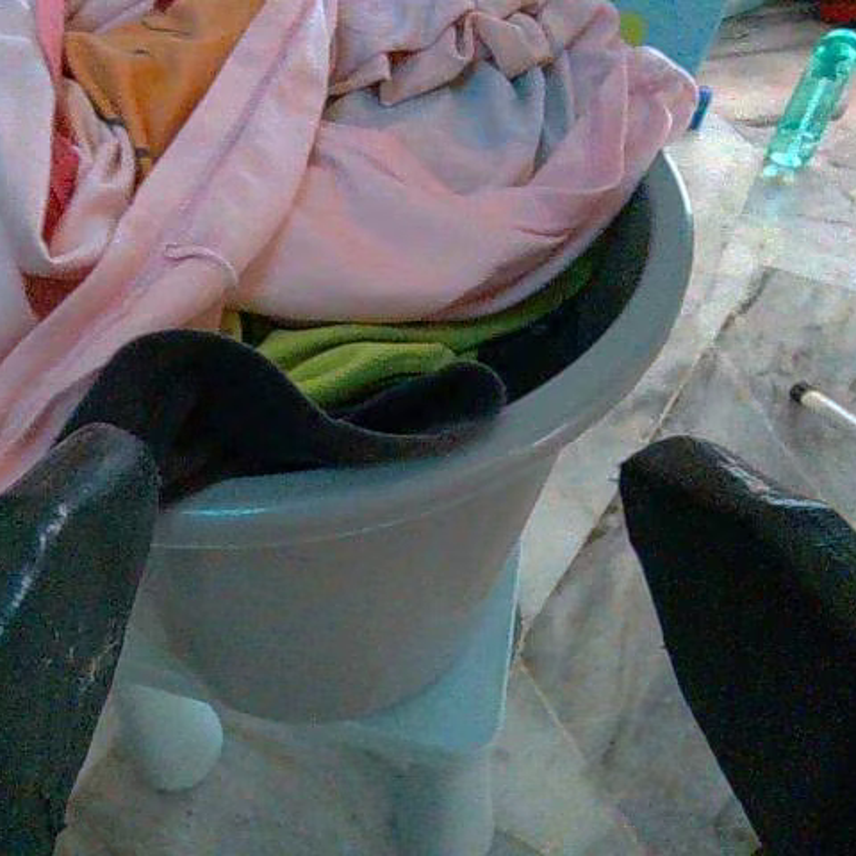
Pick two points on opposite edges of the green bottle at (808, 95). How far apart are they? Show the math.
Actual size ≈ 6.7 cm
Edges: (794, 89), (834, 108)
Apparent size = √((834 - 794)² + (108 - 89)²) = 44 px
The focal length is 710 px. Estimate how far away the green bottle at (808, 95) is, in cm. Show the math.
Distance = focal length · actual size / apparent size = 710 · 6.7 / 44 = 108.1 cm
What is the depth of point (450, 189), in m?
0.246
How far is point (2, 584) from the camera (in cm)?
6.3
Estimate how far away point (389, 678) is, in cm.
36.0
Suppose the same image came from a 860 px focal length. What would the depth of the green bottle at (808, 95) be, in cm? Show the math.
Distance = focal length · actual size / apparent size = 860 · 6.7 / 44 = 131.0 cm
